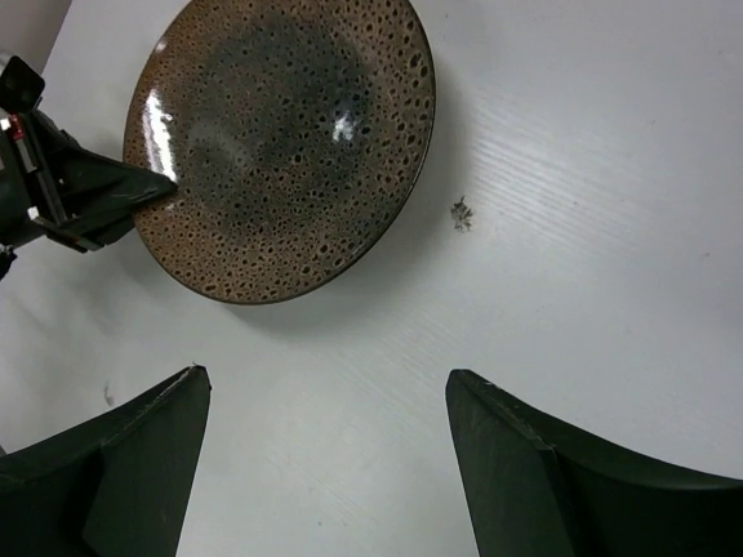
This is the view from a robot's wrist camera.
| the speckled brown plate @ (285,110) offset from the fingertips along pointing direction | 10 in |
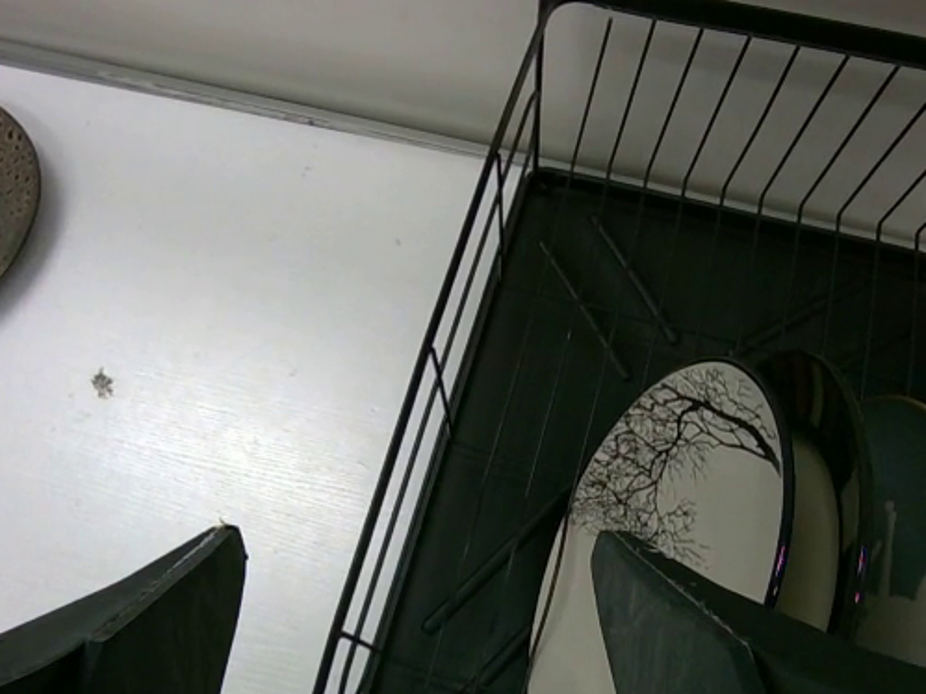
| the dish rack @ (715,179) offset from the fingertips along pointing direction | 15 in |
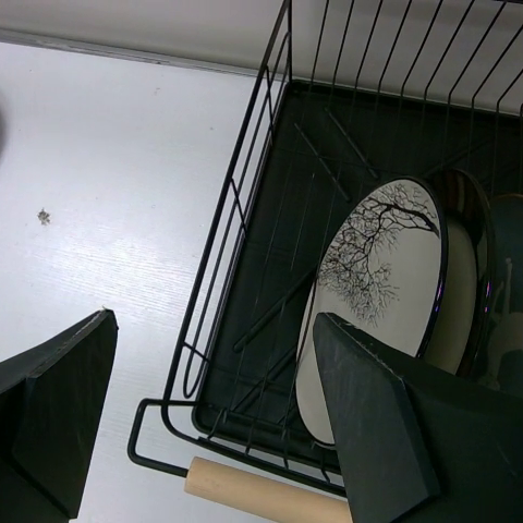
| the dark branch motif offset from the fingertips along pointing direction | 6 in |
